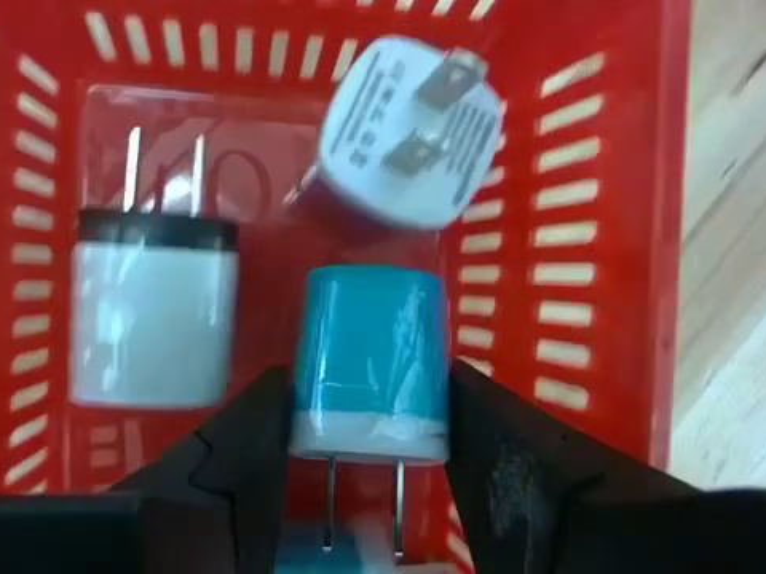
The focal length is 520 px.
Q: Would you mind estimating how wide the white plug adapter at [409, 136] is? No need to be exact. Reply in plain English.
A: A grasp on the white plug adapter at [409, 136] requires a jaw opening of about 3 cm.
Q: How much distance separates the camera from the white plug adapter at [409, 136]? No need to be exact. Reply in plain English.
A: Relative to the camera, the white plug adapter at [409, 136] sits at a depth of 9 cm.
